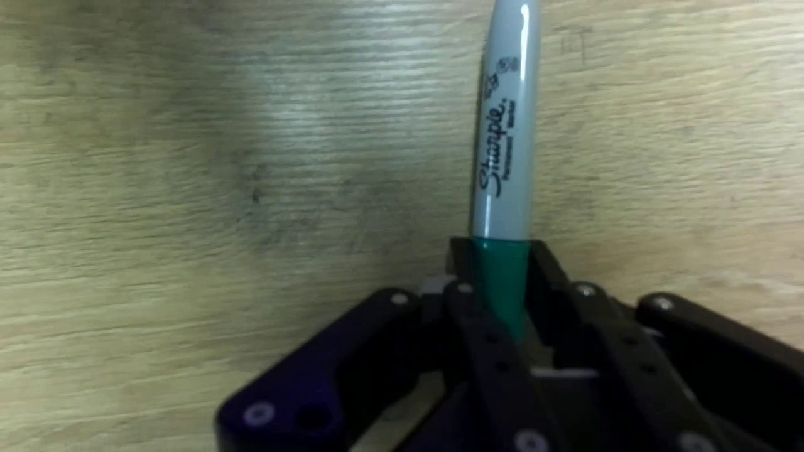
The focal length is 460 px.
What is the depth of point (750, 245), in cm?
19.2
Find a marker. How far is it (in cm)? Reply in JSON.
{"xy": [506, 124], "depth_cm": 16.1}
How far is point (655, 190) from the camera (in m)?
0.190
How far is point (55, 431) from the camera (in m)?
0.185
